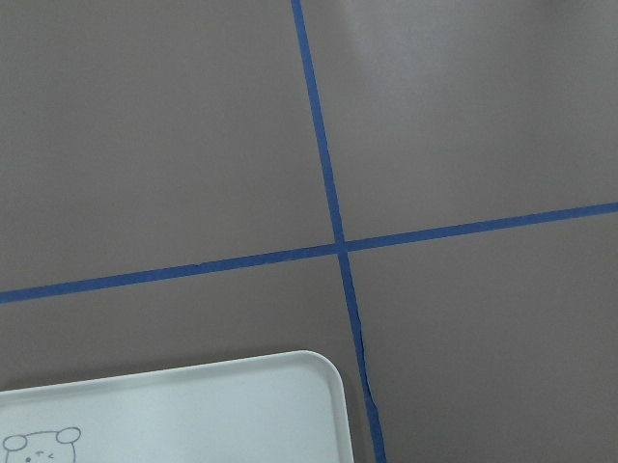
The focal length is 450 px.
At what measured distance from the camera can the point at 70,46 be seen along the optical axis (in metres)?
0.446

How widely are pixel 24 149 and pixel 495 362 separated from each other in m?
0.479

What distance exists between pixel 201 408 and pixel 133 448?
6.1 centimetres

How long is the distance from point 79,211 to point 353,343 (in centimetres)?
27.6

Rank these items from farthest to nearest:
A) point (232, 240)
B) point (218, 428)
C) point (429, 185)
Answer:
point (429, 185)
point (232, 240)
point (218, 428)

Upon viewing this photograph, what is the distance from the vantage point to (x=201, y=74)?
17.80 inches

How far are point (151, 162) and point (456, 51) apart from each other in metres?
0.341

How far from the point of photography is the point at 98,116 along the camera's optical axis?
1.416 feet

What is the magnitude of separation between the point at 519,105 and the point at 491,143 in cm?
5.8

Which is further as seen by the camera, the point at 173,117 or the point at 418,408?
the point at 173,117

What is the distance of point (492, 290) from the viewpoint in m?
0.427

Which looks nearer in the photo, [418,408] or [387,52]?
[418,408]

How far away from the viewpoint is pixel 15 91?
43.0 cm

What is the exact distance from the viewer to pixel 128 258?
0.403 metres

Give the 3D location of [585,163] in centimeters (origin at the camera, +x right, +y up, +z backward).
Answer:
(28.9, 7.4, -46.9)

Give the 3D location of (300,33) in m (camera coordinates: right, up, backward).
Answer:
(-0.009, 0.212, -0.474)

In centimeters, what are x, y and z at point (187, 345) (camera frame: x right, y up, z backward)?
(-10.6, -9.7, -39.0)

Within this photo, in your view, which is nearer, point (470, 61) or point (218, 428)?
point (218, 428)

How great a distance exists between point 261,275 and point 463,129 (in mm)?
257

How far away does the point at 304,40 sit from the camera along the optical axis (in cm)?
47.2

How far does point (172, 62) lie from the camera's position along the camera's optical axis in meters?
0.452

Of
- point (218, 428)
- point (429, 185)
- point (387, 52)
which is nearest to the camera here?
point (218, 428)

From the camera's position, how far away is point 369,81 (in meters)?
0.468
